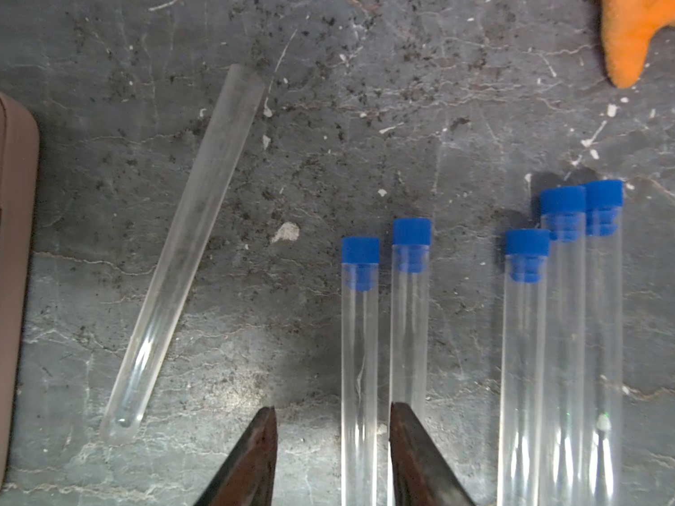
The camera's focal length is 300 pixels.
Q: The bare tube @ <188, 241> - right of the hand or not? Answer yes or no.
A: No.
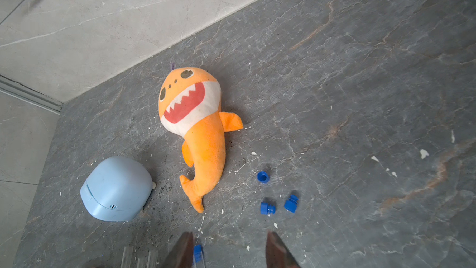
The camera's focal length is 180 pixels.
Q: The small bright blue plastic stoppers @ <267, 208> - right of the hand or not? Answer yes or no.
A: Yes.
